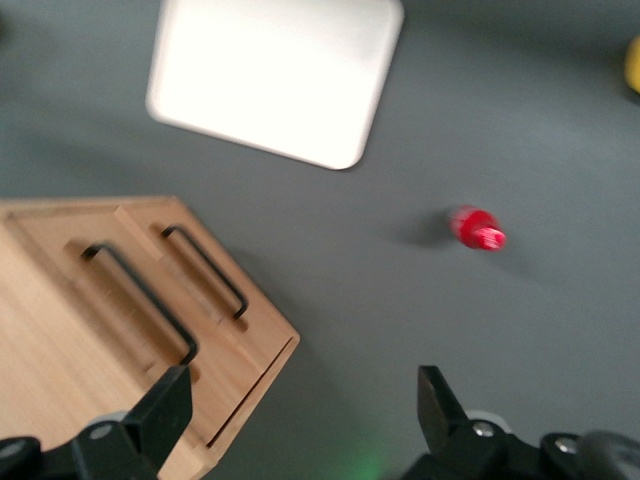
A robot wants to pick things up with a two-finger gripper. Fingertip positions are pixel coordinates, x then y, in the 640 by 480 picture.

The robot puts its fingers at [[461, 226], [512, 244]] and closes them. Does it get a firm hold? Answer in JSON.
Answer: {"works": true}

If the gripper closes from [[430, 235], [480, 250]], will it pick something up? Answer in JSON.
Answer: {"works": false, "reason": "finger_hits_object"}

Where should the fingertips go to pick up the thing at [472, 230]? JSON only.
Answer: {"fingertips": [[485, 258], [496, 216]]}

